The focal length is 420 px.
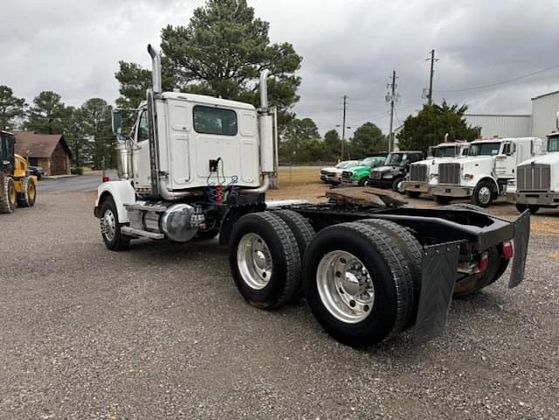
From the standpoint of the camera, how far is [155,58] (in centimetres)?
617

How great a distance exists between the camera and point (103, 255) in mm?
7273

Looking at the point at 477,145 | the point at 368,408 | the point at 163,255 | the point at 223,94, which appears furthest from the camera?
the point at 223,94

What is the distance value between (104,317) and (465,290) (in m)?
3.69

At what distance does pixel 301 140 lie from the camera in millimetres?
53031

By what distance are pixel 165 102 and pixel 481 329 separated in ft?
16.7

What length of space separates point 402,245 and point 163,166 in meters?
4.17

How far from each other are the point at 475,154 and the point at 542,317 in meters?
13.0

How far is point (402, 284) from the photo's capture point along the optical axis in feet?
10.1

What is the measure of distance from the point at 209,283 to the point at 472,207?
3367 millimetres

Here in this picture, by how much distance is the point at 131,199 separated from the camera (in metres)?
7.39

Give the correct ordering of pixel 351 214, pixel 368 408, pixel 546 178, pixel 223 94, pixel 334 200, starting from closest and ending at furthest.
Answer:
1. pixel 368 408
2. pixel 351 214
3. pixel 334 200
4. pixel 546 178
5. pixel 223 94

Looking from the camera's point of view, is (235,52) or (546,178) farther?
(235,52)

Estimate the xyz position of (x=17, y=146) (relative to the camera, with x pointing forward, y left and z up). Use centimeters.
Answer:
(5819, 3601, 869)

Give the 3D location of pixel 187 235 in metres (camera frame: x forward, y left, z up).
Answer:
(6.40, 1.39, -0.39)

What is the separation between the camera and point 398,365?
3.27 m

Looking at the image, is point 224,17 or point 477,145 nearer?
point 477,145

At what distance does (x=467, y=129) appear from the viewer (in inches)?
1282

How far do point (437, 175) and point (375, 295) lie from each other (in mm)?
14425

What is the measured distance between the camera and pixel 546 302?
4.64 metres

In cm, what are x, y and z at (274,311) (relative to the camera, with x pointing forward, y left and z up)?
(442, 5, -106)

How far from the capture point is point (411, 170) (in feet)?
58.8

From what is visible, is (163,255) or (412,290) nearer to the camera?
(412,290)
